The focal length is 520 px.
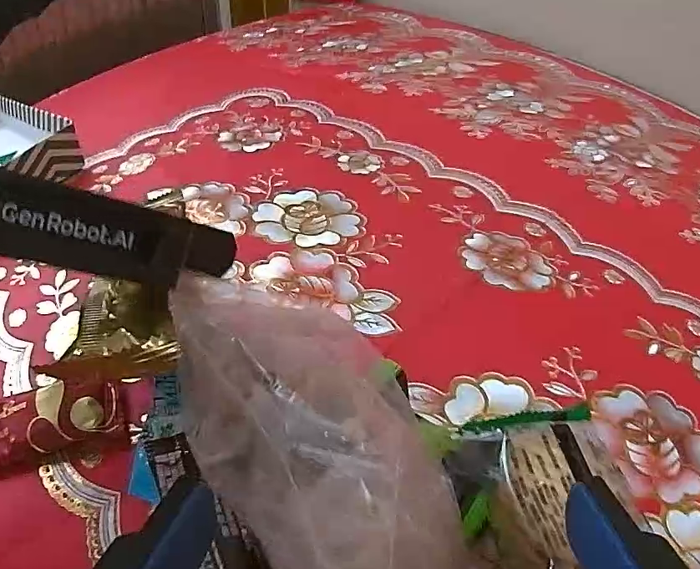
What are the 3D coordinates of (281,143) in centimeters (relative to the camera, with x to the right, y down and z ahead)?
(-4.7, -9.6, 33.9)

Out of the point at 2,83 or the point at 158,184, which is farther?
the point at 2,83

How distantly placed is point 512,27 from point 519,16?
0.058ft

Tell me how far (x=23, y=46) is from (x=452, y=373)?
73.8 centimetres

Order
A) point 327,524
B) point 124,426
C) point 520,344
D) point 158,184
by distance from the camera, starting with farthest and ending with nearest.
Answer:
point 158,184 → point 520,344 → point 124,426 → point 327,524

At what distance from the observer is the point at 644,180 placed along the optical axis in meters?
0.31

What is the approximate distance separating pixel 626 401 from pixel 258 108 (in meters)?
0.33

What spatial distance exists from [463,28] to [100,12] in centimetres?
52.0

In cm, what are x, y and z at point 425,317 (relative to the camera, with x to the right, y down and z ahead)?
(3.3, 1.4, 22.1)

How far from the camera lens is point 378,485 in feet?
0.35

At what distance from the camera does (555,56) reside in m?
0.50

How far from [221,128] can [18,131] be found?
0.21m

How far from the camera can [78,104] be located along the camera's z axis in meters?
0.44

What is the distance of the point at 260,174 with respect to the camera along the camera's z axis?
311 millimetres

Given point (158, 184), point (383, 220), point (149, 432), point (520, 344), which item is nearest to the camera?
point (149, 432)

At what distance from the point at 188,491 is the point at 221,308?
54mm

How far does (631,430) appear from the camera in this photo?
174 mm

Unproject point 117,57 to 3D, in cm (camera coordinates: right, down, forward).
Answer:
(-36.5, -36.1, 69.1)

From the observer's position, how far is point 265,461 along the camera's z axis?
0.12m

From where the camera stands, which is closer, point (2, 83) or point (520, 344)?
point (520, 344)

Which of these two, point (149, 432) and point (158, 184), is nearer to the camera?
point (149, 432)

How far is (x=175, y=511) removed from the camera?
0.09 m

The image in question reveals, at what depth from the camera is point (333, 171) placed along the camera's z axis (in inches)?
12.22
